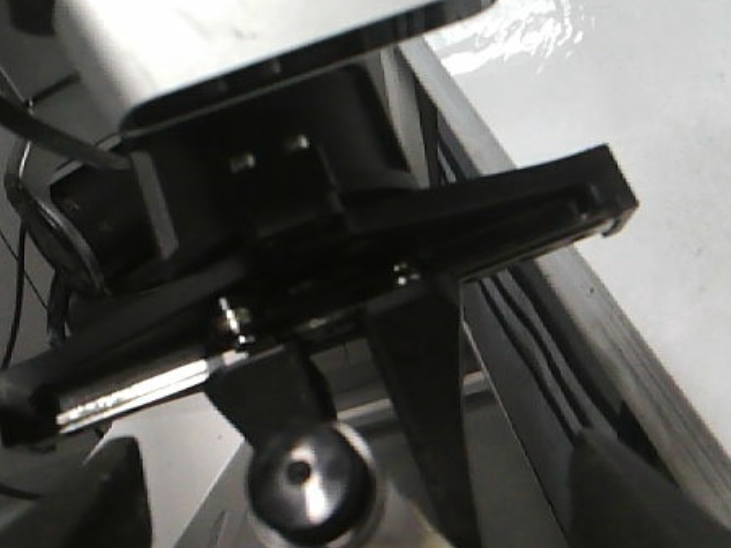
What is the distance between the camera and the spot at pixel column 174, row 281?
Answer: 0.19m
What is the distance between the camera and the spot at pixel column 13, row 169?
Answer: 0.41m
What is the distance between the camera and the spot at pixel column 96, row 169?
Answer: 0.42m
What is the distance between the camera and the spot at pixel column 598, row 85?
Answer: 0.41m
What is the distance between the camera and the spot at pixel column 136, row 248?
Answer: 0.42m
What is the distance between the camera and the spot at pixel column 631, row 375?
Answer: 0.33m
